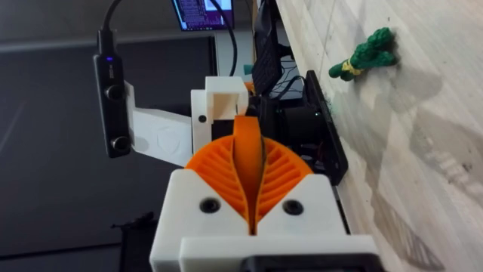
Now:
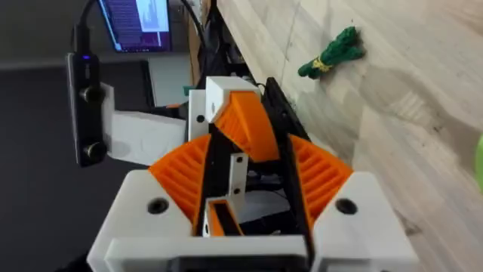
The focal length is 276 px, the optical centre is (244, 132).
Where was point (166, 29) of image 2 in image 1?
[229, 8]
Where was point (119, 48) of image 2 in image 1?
[185, 27]
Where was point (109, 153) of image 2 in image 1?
[133, 146]
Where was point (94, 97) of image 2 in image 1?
[116, 95]
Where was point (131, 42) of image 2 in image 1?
[196, 21]
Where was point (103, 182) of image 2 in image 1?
hidden
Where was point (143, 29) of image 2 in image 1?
[207, 8]
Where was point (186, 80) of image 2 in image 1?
[249, 57]
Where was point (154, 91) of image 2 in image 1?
[218, 67]
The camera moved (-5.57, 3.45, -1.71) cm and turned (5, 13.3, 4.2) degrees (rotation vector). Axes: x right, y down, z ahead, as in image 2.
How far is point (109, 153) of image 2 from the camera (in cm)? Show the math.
Same point in image 1: (133, 146)
Lens distortion: small
Corrected for the turn = (133, 146) rotated by (-5, -13.3, -4.2) degrees = (50, 186)
Shift in x = 50 - 109 = -59 px
Pixels from centre = 50 - 244 = -194 px
Depth = (focal length * move right - pixels from centre * move ahead) / shift = (276 * (-5.57) - (-194) * (-1.71)) / (-59) = (-1537.32 - 331.74) / (-59) = -1869.06 / (-59) = 31.7 cm
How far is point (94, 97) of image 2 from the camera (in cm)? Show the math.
Same point in image 1: (116, 95)
Lens distortion: small
Corrected for the turn = (116, 95) rotated by (-5, -13.3, -4.2) degrees = (26, 129)
Shift in x = 26 - 94 = -68 px
Pixels from centre = 26 - 244 = -218 px
Depth = (focal length * move right - pixels from centre * move ahead) / shift = (276 * (-5.57) - (-218) * (-1.71)) / (-68) = (-1537.32 - 372.78) / (-68) = -1910.1 / (-68) = 28.1 cm
